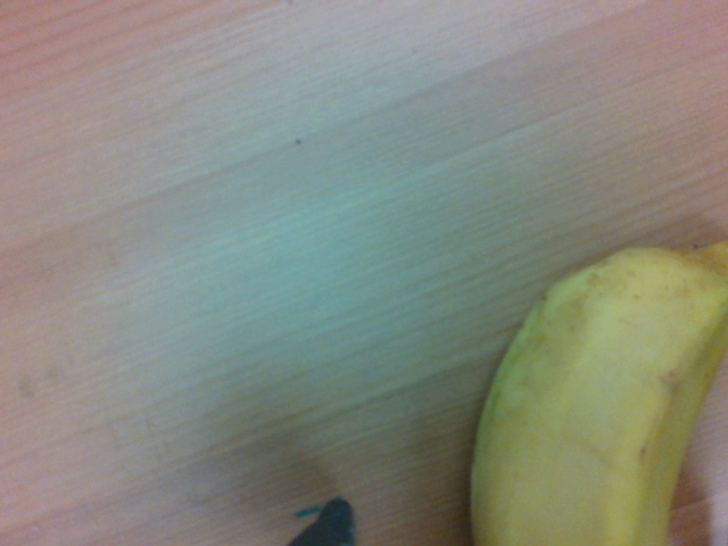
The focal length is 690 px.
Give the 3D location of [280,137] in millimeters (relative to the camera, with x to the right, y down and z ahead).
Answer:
(-17, -26, 140)

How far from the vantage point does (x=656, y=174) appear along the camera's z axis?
139 mm

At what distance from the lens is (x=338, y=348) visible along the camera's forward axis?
0.455 feet

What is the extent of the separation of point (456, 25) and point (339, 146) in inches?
1.33

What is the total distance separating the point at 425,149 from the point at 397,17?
2.7 cm

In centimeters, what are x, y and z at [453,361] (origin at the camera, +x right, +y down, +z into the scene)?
(1.8, 1.9, 13.8)

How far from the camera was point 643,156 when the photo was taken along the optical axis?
0.456 ft

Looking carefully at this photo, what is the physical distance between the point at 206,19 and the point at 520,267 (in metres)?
0.081

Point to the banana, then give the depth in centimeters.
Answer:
[592,411], 11.2 centimeters

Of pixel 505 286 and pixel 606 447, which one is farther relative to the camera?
pixel 505 286

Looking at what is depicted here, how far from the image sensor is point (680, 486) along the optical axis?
137mm

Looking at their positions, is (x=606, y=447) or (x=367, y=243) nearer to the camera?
(x=606, y=447)

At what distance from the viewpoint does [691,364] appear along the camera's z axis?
0.113 metres

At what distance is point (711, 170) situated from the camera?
13.9 centimetres

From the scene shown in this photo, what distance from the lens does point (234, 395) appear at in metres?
0.139

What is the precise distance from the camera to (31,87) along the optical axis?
14.0 centimetres

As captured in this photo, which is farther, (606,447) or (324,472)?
(324,472)

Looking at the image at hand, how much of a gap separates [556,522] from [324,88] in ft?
0.298
